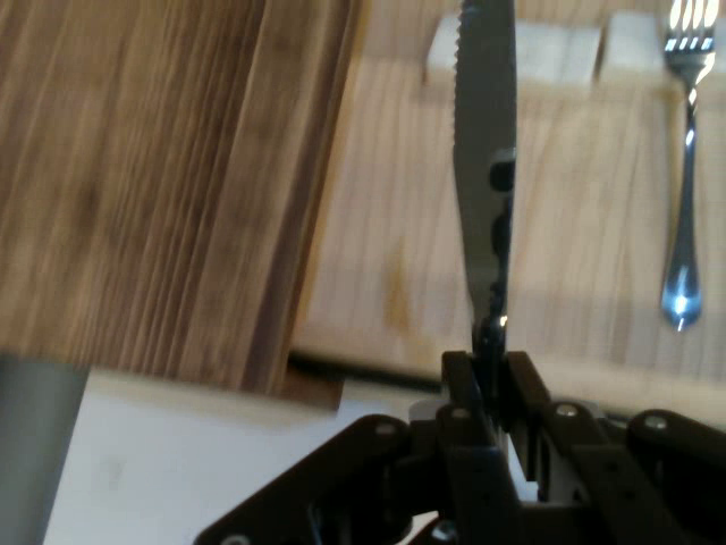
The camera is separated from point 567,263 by 42 cm.
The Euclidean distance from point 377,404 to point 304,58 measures 22 cm.
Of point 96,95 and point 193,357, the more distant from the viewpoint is point 96,95.
